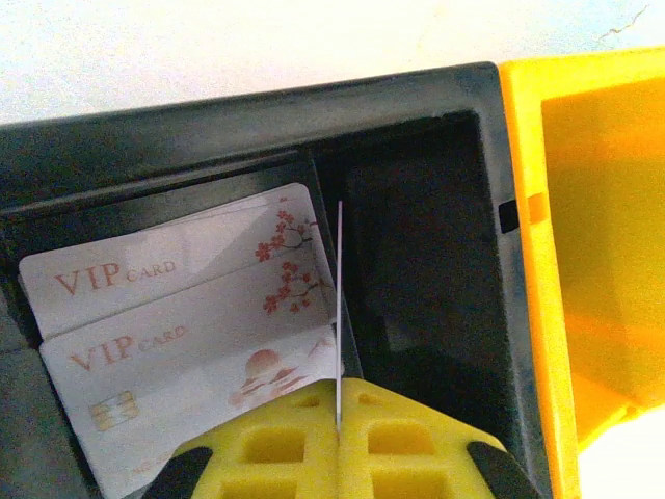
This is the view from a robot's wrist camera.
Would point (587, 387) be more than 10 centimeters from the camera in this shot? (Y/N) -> Y.
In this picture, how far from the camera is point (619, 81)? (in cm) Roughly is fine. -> 11
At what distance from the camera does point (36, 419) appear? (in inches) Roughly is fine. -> 4
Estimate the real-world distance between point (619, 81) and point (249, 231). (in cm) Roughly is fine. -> 12
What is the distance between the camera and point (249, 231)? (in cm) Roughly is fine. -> 13
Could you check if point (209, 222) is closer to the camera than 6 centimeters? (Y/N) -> N.
